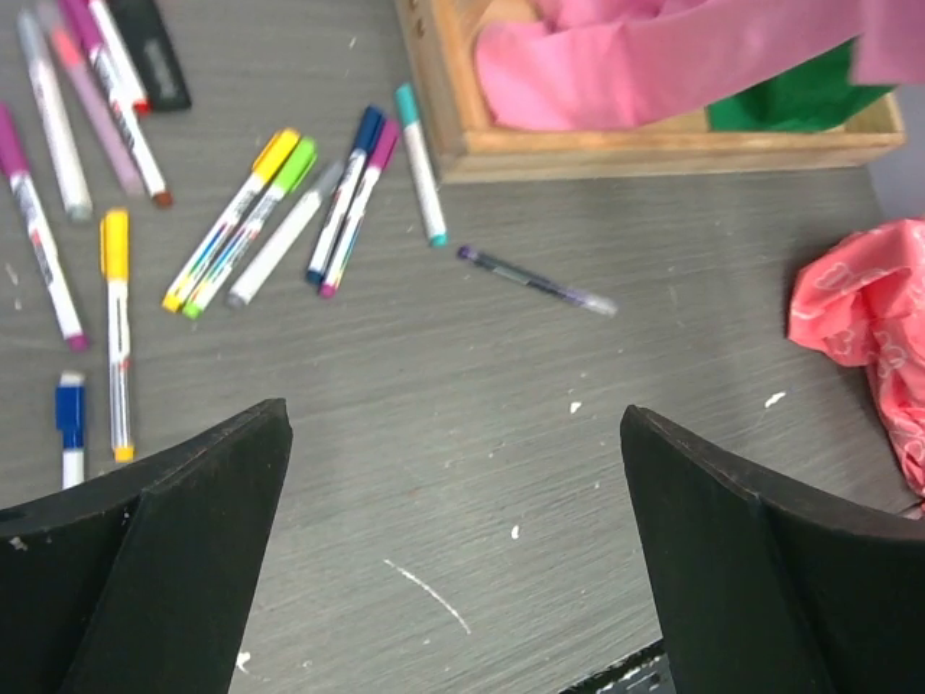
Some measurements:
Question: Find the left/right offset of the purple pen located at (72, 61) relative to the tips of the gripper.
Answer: 0.227 meters left

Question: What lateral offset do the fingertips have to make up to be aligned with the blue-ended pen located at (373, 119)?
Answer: 0.063 meters left

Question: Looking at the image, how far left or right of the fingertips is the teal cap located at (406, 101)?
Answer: 0.041 meters left

